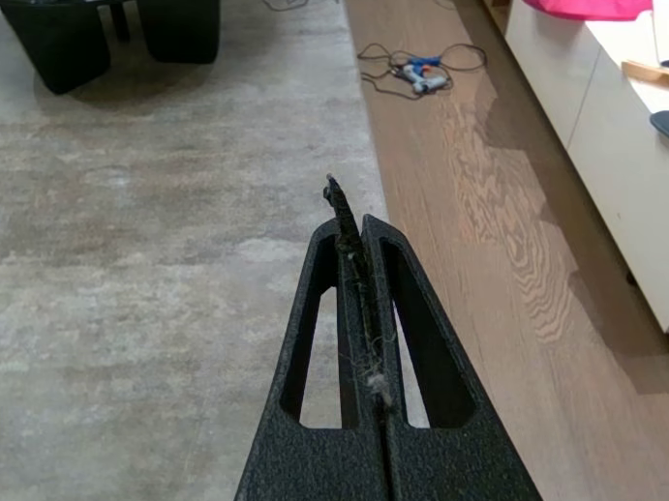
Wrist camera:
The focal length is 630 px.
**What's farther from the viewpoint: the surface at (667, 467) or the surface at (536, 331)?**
the surface at (536, 331)

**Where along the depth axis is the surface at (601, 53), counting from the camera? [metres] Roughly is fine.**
Approximately 1.4 m.

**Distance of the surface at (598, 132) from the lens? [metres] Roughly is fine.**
Roughly 1.4 m.

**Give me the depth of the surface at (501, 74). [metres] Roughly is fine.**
Close to 2.1 m.

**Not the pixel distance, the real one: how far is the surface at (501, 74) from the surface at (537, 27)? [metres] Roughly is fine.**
My estimate is 0.3 m.

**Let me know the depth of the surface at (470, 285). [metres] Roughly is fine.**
Approximately 1.5 m.

